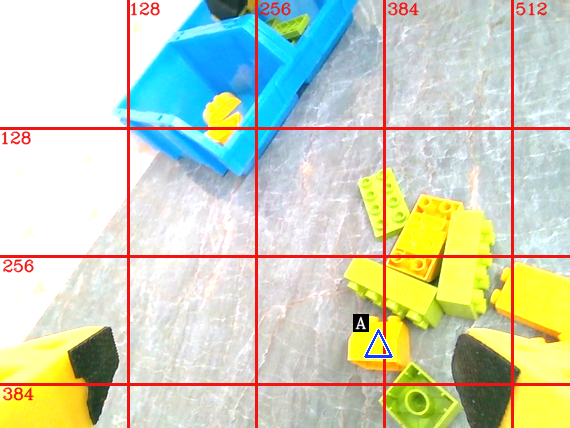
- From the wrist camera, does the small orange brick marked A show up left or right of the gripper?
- right
